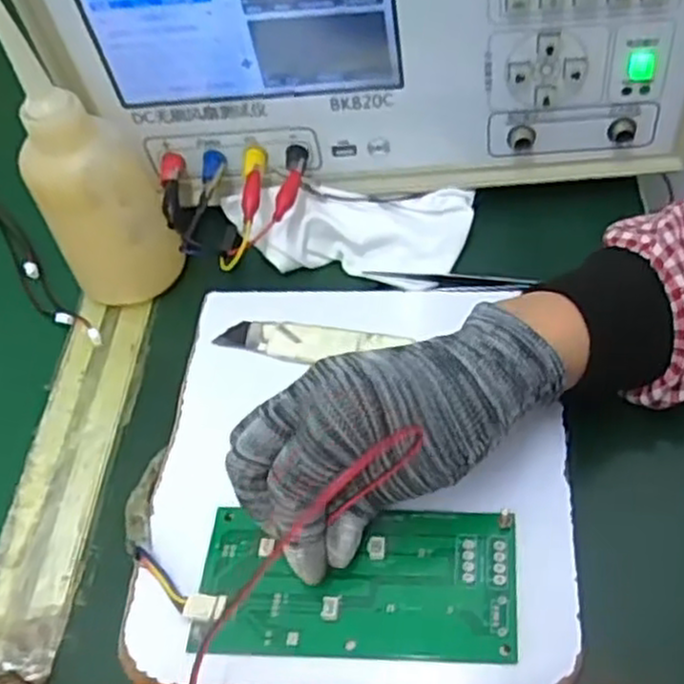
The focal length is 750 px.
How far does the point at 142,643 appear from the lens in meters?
0.32

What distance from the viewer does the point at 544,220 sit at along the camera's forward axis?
46.4 cm

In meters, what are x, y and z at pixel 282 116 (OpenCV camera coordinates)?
(-0.031, -0.127, 0.443)

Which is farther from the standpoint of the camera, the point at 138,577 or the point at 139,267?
the point at 139,267

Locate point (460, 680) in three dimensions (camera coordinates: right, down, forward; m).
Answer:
(0.047, 0.134, 0.284)

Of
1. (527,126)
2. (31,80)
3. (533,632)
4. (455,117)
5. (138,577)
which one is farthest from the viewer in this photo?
(455,117)

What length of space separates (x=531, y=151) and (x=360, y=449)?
25.0cm

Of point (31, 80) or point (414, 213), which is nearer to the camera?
point (31, 80)

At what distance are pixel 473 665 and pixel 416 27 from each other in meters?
0.37

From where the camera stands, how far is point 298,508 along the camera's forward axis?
0.29m

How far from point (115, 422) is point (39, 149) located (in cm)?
14.1

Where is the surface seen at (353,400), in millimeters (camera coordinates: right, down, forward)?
(5, 22, 276)

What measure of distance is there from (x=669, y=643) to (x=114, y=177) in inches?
14.13

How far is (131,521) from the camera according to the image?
345 millimetres

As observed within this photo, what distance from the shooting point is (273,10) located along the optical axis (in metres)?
0.40

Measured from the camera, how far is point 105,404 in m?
0.42

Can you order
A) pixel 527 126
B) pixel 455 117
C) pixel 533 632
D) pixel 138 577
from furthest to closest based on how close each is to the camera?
pixel 455 117 → pixel 527 126 → pixel 138 577 → pixel 533 632

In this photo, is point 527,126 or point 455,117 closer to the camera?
point 527,126

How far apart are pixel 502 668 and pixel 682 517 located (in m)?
0.13

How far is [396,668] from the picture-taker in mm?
291

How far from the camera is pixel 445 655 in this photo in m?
0.29

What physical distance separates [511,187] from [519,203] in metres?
0.01

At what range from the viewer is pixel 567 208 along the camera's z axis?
0.46 metres
